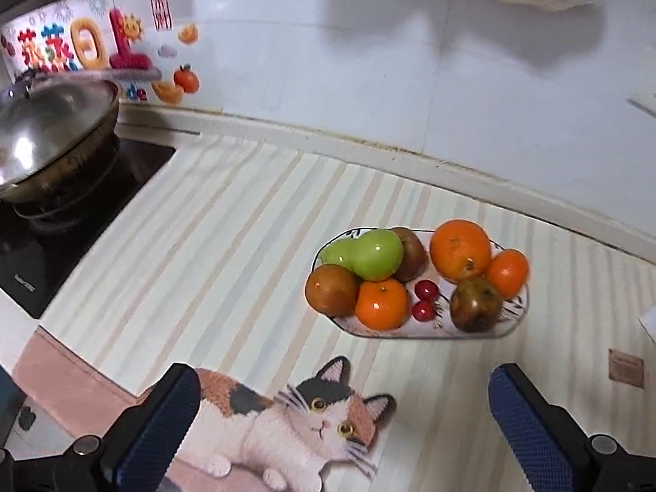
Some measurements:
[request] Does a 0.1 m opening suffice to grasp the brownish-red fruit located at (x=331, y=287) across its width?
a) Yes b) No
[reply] a
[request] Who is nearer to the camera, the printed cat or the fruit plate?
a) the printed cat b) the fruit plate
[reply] a
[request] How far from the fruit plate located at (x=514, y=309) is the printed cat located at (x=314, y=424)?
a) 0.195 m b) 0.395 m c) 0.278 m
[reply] c
